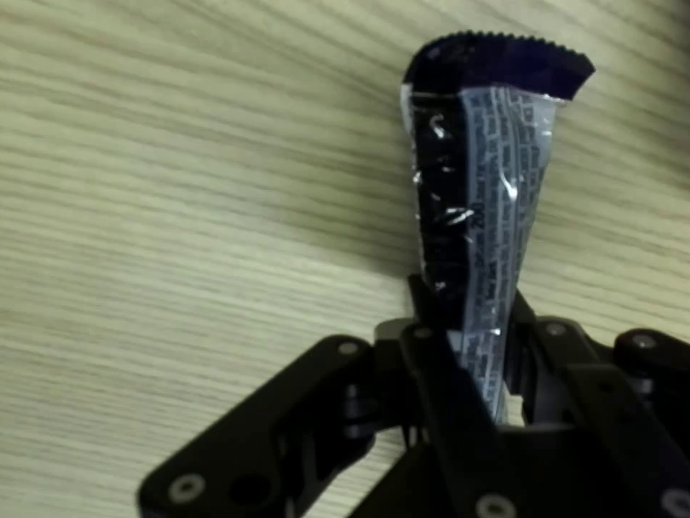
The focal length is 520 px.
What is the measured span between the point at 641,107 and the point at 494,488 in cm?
13.1

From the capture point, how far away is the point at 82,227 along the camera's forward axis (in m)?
0.167

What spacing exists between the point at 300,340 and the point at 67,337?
7.8 centimetres

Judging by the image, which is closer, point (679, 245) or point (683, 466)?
point (683, 466)

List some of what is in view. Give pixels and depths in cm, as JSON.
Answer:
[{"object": "wrapped bar", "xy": [489, 208], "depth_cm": 13.1}]

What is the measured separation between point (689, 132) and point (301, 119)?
118 millimetres

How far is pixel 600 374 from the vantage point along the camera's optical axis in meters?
0.099

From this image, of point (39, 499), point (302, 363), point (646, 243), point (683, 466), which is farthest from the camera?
point (39, 499)

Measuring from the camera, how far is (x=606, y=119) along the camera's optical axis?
0.154 m

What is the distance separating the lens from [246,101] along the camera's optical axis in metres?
0.152

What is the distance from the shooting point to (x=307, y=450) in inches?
4.19

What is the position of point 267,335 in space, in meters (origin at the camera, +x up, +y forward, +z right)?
(-0.026, 0.182, -0.027)

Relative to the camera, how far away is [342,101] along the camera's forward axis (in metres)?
0.152

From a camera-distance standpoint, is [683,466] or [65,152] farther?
[65,152]

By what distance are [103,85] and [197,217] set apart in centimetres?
4.5

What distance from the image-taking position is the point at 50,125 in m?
0.155

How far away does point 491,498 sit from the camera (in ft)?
0.228

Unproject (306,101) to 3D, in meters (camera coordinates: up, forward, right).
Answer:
(0.046, 0.152, -0.011)
